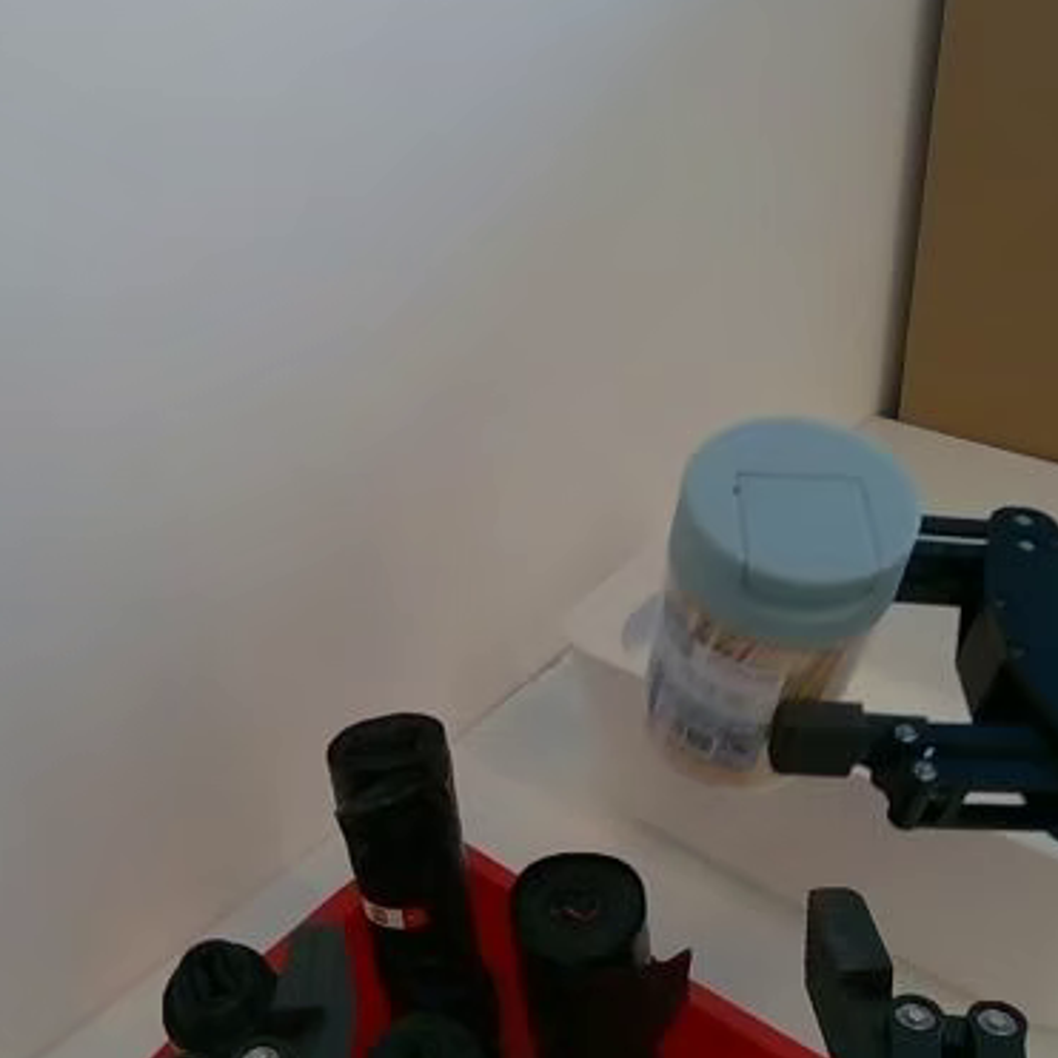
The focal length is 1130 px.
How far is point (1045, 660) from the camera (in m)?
0.256
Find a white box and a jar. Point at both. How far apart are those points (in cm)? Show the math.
White box: at (1045, 925), depth ≈ 45.0 cm
Jar: at (797, 517), depth ≈ 23.1 cm
Gap across the image ≈ 21.6 cm
Depth gap = 45.0 - 23.1 = 21.9 cm
Distance = √(gap across the image² + depth gap²) = √(21.6² + 21.9²) = 30.8 cm
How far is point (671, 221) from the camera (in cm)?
67.2
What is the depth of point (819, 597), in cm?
22.5
